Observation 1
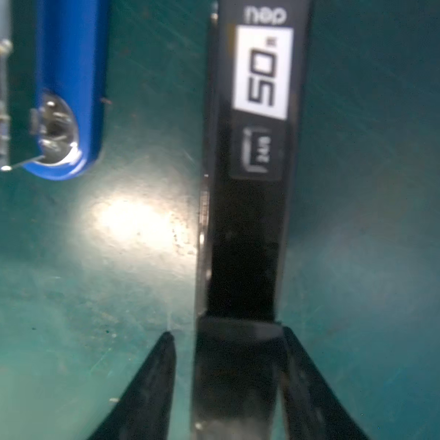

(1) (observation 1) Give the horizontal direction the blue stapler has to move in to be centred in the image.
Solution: Right
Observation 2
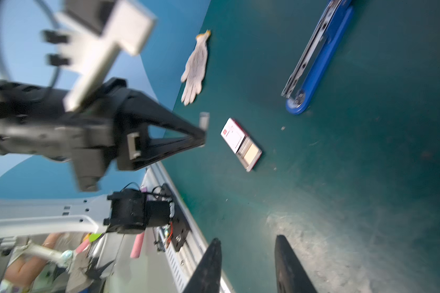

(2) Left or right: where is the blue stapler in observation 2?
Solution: Right
